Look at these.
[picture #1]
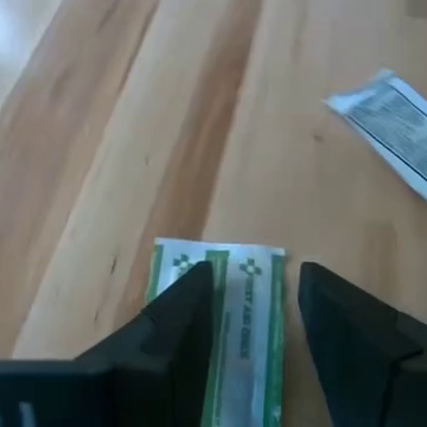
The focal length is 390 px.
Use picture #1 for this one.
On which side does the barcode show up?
right
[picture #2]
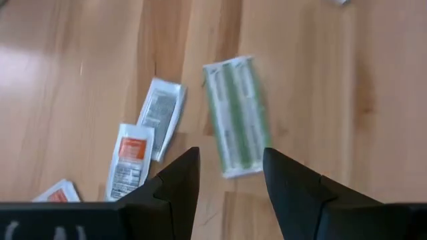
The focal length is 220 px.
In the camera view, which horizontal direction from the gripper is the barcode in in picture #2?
left
